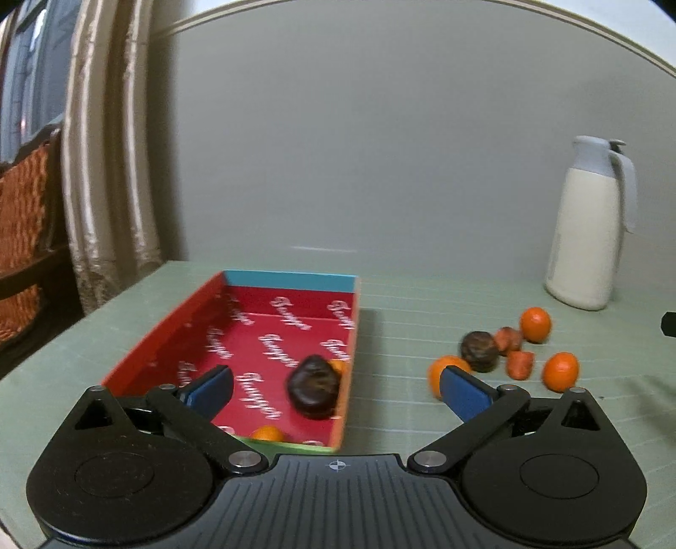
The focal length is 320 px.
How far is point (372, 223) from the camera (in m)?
0.54
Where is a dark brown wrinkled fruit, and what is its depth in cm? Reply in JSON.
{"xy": [315, 393], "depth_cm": 22.7}
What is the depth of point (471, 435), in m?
0.07
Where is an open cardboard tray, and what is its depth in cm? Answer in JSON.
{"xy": [169, 342], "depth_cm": 25.5}
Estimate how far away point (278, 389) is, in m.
0.26
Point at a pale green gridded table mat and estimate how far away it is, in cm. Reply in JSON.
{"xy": [406, 308], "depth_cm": 40.3}
